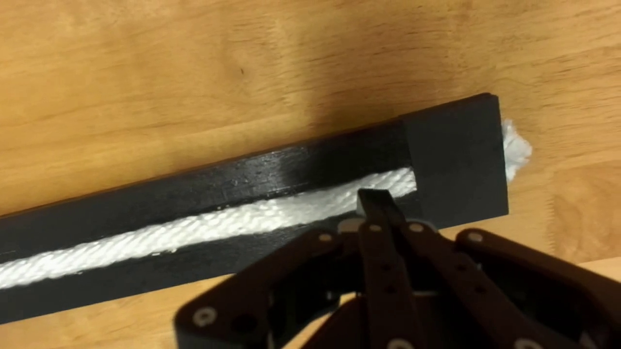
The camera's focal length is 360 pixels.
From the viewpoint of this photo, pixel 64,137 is 25 cm away.
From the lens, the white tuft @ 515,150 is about 20 cm away.
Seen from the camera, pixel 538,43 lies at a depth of 23 cm.
